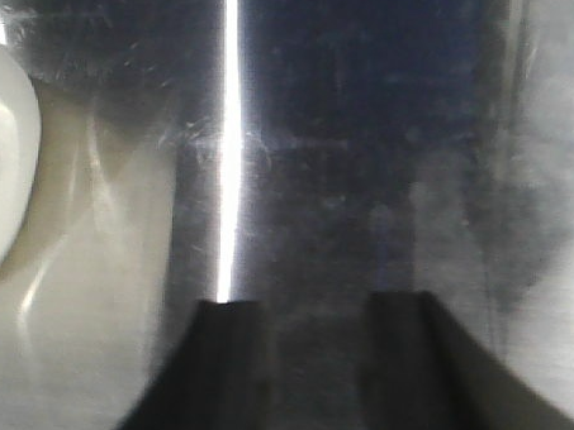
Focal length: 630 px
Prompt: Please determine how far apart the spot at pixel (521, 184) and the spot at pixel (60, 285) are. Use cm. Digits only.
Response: 17.2

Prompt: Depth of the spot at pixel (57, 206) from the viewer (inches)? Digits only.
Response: 9.8

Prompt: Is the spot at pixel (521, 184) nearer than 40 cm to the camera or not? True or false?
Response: true

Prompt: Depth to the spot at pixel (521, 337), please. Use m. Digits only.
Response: 0.209

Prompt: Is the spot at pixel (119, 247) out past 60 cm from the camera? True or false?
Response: false

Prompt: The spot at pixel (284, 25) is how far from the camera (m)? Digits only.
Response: 0.253

